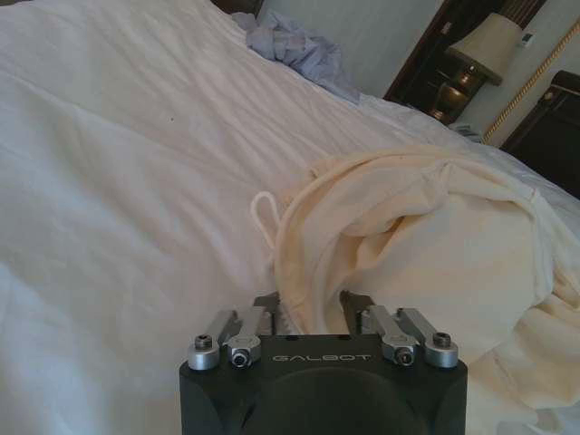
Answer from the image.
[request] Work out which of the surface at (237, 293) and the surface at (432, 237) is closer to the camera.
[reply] surface at (237, 293)
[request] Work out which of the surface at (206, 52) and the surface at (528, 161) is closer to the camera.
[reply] surface at (206, 52)
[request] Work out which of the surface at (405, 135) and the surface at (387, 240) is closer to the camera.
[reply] surface at (387, 240)
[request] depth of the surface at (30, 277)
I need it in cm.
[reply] 15.6
